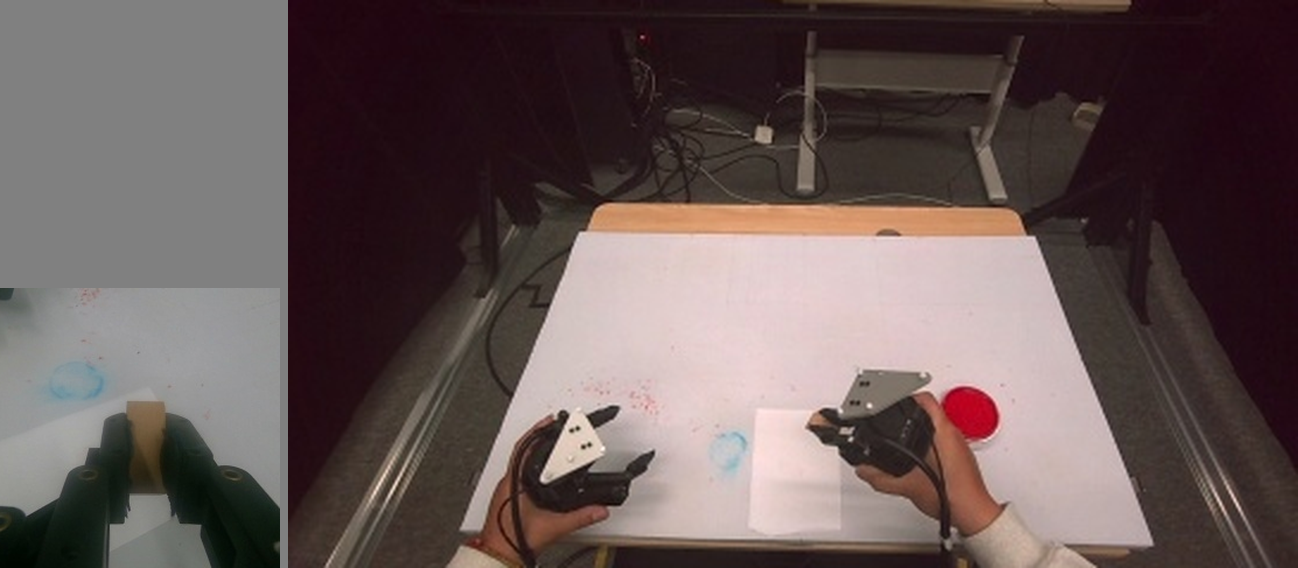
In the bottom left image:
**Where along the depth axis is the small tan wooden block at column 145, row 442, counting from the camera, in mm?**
103 millimetres.

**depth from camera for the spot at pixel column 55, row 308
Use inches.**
10.7 inches.

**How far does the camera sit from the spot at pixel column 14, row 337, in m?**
0.245 metres.

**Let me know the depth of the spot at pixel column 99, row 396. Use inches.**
8.8 inches.

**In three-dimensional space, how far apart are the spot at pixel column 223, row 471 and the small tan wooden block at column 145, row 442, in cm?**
3.6 centimetres.

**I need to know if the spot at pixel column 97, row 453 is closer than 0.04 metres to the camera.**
No.

